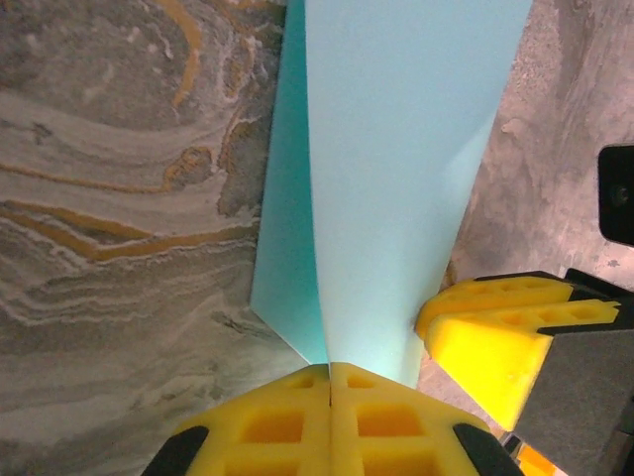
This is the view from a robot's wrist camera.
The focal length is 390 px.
From where the picture was taken, the point at column 602, row 33 is about 22.3 centimeters away.
The camera depth at the point at column 361, row 14 is 8.5 centimeters.
In this image, the depth of the point at column 537, row 349 is roughly 11.9 centimeters.
The camera is separated from the point at column 609, row 452 by 12.7 centimeters.
The estimated depth of the point at column 532, row 34 from the camera is 15.5 centimeters.
The point at column 454, row 73 is at a depth of 12.2 centimeters.
The point at column 527, row 310 appears at a camera distance of 13.7 centimeters.
